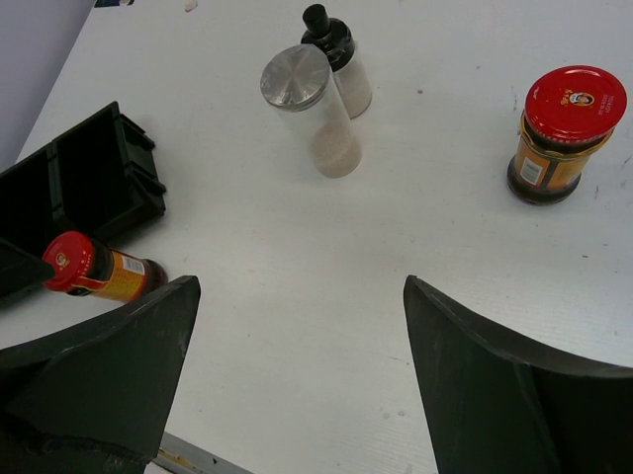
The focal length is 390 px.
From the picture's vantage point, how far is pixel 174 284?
0.133 metres

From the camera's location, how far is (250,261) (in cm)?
49.0

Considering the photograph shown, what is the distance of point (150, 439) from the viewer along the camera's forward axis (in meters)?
0.110

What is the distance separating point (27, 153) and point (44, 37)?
0.794ft

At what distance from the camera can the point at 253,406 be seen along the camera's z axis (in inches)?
16.98

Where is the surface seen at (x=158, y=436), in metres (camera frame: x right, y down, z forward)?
(-0.048, 0.059, 0.116)

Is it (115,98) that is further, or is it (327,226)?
(115,98)

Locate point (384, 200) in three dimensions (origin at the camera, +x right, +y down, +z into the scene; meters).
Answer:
(0.079, -0.050, 0.458)

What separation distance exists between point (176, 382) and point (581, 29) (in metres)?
0.559

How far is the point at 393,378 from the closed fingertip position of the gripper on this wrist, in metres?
0.287

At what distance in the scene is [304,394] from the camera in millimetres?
418

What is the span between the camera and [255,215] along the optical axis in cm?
50.8

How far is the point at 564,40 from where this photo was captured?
1.468 feet

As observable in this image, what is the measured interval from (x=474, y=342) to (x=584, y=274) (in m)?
0.359

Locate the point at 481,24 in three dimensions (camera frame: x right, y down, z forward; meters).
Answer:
(0.210, -0.280, 0.489)

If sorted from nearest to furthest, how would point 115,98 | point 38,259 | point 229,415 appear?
point 38,259, point 229,415, point 115,98

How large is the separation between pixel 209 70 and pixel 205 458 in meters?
0.560

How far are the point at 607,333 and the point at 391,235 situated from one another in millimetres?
222

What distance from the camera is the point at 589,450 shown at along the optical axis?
55mm

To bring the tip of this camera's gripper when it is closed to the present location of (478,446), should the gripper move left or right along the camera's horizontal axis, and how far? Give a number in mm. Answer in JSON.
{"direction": "right", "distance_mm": 42}

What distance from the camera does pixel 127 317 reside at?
0.329ft

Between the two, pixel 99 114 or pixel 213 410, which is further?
pixel 99 114

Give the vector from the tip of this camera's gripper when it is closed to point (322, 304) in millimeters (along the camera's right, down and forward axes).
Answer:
(13, 54, 293)

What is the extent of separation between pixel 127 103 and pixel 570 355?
0.749 m

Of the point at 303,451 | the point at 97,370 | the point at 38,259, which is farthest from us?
the point at 303,451

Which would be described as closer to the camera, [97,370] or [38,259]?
[97,370]

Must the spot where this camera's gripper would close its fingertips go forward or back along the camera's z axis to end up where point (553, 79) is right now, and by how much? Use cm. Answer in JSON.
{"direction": "forward", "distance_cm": 14.8}
